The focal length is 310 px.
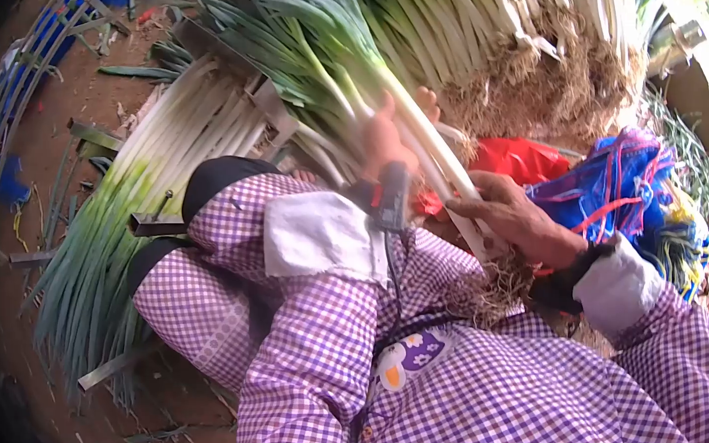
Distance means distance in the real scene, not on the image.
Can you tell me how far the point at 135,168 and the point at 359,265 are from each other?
0.60 meters

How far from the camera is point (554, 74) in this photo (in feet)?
1.58

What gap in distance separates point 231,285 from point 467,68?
604 millimetres

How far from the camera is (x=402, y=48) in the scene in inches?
25.54

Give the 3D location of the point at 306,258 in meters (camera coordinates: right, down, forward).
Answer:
(-0.045, 0.034, 0.280)

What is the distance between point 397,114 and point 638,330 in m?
0.41

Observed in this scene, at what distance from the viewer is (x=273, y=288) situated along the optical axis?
1.097 ft

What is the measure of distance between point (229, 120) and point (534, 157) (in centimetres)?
76.8

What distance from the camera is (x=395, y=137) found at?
368 millimetres

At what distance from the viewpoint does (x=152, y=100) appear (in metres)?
0.74

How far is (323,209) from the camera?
0.929 feet

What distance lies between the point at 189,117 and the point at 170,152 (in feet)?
0.27

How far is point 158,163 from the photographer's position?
56.0cm

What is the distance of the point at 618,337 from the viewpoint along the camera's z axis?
0.24 metres

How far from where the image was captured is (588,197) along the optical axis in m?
0.51

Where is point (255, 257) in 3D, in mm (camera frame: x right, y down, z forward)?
(-106, 38, 310)

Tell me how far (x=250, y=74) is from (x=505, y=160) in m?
0.67

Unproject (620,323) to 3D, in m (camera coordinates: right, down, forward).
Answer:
(0.289, 0.122, 0.228)
